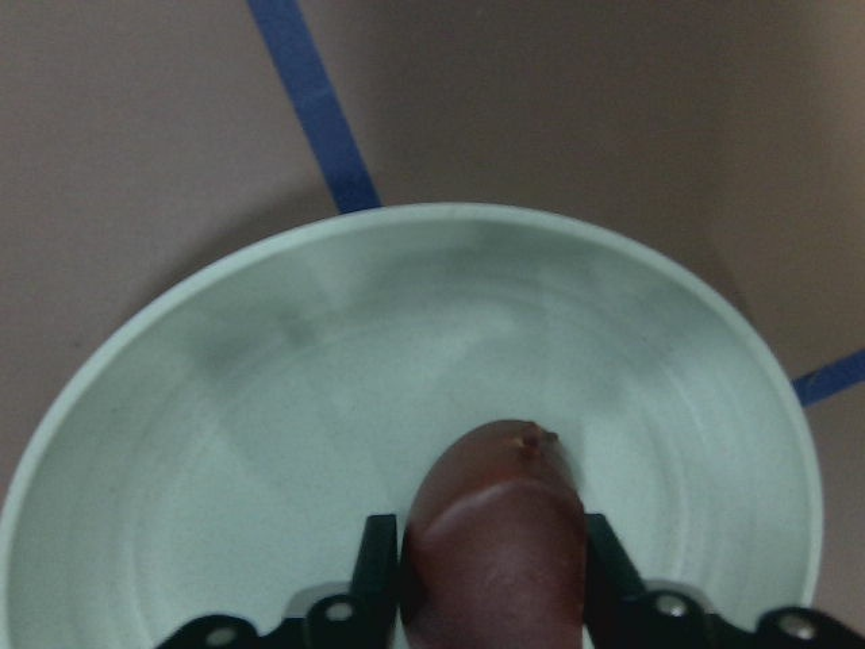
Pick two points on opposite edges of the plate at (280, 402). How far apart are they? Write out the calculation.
Real size ~ 16.7 cm
Opposite edges: (34, 435), (797, 406)
Size in the image = sqrt((797 - 34)**2 + (435 - 406)**2) = 764 px
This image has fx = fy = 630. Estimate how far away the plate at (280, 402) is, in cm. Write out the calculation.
Distance = focal length * real size / size in the image = 630 * 16.7 / 764 = 13.8 cm
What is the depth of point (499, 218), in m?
0.126
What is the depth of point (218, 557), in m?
0.162
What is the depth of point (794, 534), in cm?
16.3
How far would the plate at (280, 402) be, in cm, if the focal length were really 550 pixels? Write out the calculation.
Distance = focal length * real size / size in the image = 550 * 16.7 / 764 = 12.0 cm
